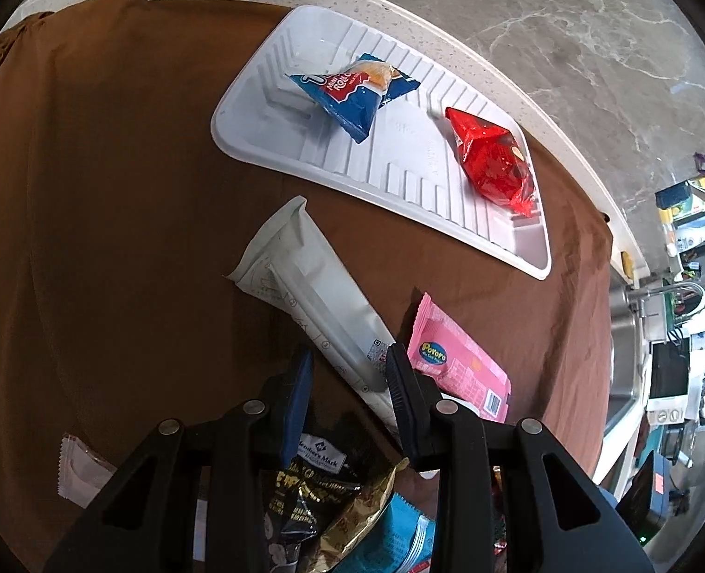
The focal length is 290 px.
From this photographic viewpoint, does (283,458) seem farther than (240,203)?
No

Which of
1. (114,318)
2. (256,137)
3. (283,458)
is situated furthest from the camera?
(256,137)

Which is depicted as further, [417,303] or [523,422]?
[417,303]

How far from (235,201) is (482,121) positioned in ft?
0.792

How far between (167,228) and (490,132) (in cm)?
28.4

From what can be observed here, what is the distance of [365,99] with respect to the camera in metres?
0.159

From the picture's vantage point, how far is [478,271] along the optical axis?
230mm

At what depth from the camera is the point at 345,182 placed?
5.90 inches

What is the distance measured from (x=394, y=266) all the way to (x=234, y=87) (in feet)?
0.544

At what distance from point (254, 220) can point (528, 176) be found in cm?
23.8

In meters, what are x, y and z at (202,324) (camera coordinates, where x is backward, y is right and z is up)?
(-0.143, -0.083, -0.021)

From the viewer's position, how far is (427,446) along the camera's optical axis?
67 millimetres

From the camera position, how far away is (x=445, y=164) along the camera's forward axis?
24.6 cm

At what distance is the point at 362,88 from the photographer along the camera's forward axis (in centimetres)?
15.8

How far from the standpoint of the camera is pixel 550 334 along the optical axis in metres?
0.275

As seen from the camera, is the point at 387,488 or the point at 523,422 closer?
the point at 523,422

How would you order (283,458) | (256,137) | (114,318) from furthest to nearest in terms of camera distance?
(256,137)
(114,318)
(283,458)

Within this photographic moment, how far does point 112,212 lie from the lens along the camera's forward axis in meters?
0.123

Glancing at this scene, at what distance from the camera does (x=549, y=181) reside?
0.353 meters

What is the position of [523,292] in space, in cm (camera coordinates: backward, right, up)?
(-25.9, 17.7, -0.6)

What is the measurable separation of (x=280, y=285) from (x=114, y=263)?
0.340 ft

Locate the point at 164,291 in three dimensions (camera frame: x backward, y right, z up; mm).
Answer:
(-135, -104, -3)

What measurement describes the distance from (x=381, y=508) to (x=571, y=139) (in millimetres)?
532
